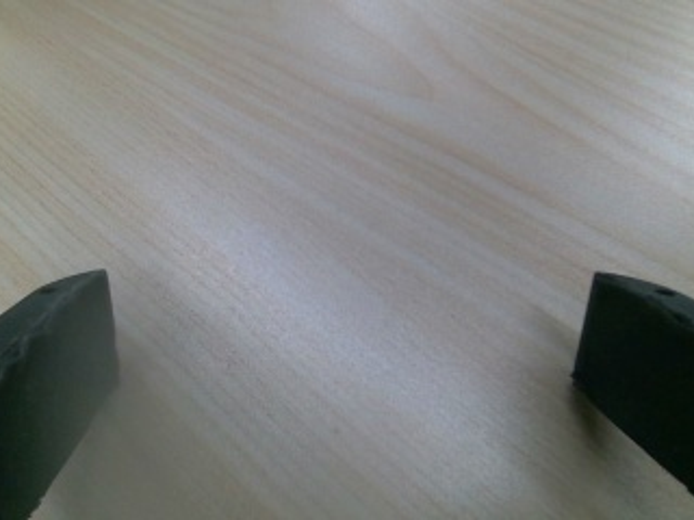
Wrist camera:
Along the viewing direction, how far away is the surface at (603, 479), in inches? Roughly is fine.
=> 4 inches
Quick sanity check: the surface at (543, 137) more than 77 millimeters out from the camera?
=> yes
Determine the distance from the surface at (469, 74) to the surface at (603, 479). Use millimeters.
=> 117 millimeters
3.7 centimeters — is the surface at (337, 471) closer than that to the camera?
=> no
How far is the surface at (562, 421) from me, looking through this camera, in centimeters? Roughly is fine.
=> 10 centimeters
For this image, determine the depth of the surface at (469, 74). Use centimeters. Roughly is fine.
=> 15 centimeters
